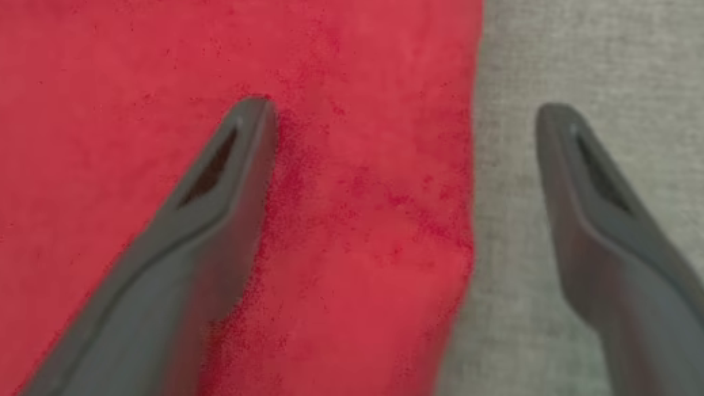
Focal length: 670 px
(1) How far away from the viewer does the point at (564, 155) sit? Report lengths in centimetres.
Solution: ~9.0 cm
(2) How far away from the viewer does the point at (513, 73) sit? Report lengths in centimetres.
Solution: ~12.6 cm
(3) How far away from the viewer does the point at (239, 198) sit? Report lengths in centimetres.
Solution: ~8.9 cm
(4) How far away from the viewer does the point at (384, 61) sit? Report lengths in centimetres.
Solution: ~10.4 cm
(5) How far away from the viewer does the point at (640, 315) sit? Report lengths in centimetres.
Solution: ~7.2 cm
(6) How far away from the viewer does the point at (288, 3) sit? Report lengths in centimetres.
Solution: ~11.2 cm
